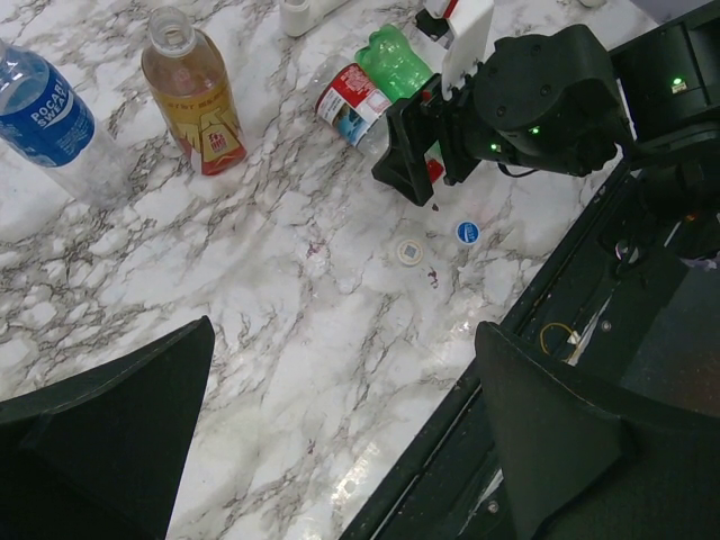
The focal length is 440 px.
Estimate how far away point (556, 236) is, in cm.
52.7
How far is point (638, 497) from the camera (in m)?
0.063
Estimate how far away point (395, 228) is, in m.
0.498
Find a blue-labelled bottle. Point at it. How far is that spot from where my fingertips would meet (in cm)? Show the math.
Where the fingertips would meet: at (343, 331), depth ≈ 14.9 cm
Blue-labelled bottle: at (48, 126), depth ≈ 31.9 cm
Ahead = object depth − fingertip depth = 31.9 − 14.9 = 17.0 cm
Right of the fingertips ≈ -22.4 cm
Down from the fingertips ≈ -12.8 cm
Total distance = √(ahead² + right² + down²) = √(17.0² + (-22.4)² + (-12.8)²) = 30.9 cm
